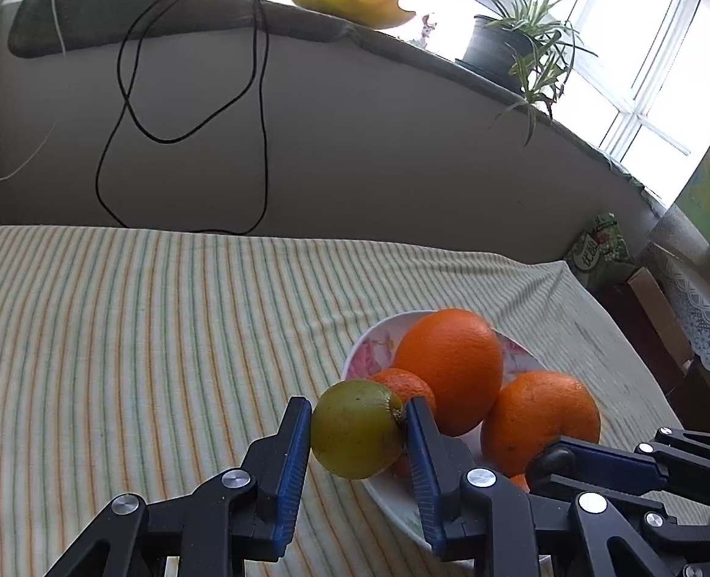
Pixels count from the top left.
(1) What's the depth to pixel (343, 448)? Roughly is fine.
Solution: Roughly 11 centimeters.
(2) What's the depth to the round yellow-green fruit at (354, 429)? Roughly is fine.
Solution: Roughly 11 centimeters.
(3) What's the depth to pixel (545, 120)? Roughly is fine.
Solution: Roughly 56 centimeters.
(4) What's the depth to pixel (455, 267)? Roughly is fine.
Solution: Roughly 38 centimeters.
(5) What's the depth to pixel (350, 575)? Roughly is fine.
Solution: Roughly 14 centimeters.
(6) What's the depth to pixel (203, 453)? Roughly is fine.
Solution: Roughly 16 centimeters.
